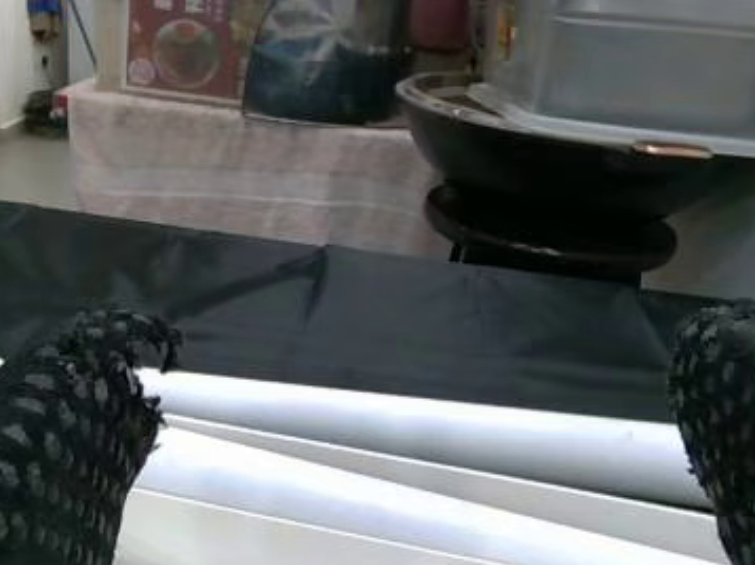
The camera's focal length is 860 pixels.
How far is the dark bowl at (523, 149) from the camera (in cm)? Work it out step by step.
Actual span ≈ 29.1 cm
Endpoints: (405, 112), (693, 203)
Span in pixels = √((693 − 405)² + (203 − 112)²) = 302 px
Depth = focal length × actual span ÷ span in pixels = 860 × 29.1 ÷ 302 = 82.9 cm
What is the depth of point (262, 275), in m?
0.585
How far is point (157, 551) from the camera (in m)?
0.292
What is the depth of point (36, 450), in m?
0.070
